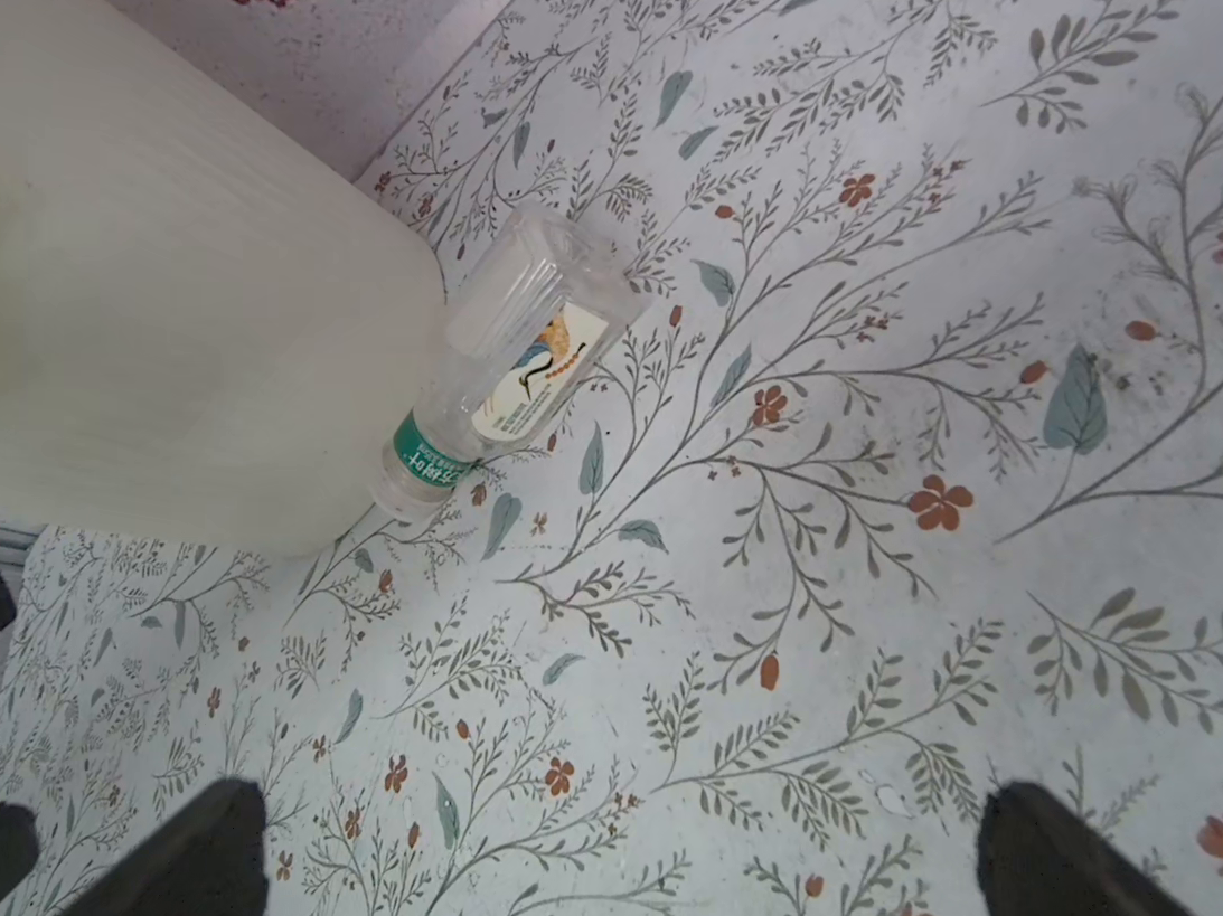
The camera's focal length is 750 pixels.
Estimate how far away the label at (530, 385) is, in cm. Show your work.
Actual span ≈ 7.4 cm
Opposite edges: (487, 439), (591, 313)
Apparent span = √((591 - 487)² + (439 - 313)²) = 163 px
Depth = focal length · actual span / apparent span = 750 · 7.4 / 163 = 34.0 cm
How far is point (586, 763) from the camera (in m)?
0.30
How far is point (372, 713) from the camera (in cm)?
38.6
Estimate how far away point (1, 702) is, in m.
0.72
